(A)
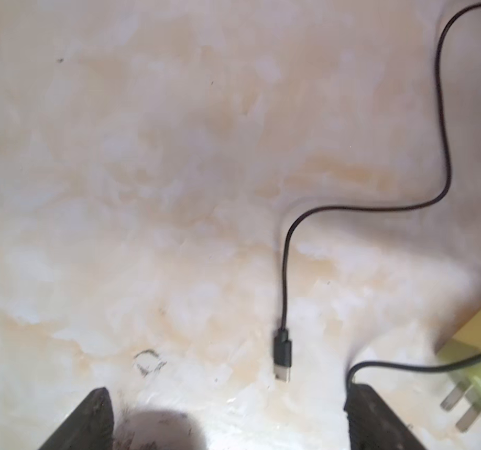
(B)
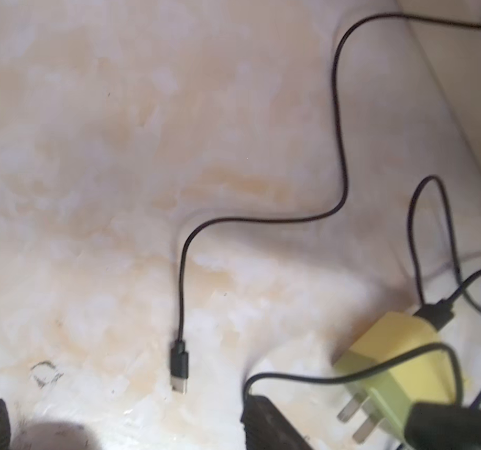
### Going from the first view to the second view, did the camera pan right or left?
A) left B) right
B)

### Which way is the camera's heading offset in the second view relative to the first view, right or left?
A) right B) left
A)

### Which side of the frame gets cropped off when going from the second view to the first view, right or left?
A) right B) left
A)

